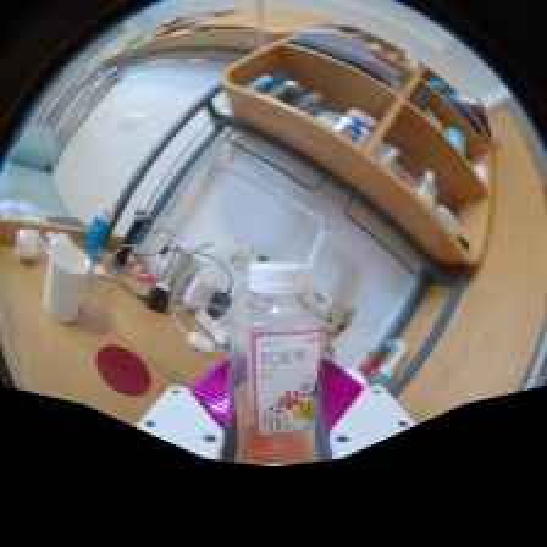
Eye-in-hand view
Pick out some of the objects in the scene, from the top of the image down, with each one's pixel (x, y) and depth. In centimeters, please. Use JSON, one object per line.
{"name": "blue bottle", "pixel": [103, 216], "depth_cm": 32.9}
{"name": "white charging cable", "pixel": [108, 257], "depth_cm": 39.3}
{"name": "black power adapter", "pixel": [157, 299], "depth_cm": 40.0}
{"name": "black power adapter", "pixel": [220, 301], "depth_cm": 51.1}
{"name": "white power strip", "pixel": [213, 328], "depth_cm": 48.4}
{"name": "white computer mouse", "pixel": [199, 340], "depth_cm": 39.8}
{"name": "dark red round coaster", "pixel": [120, 369], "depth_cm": 20.5}

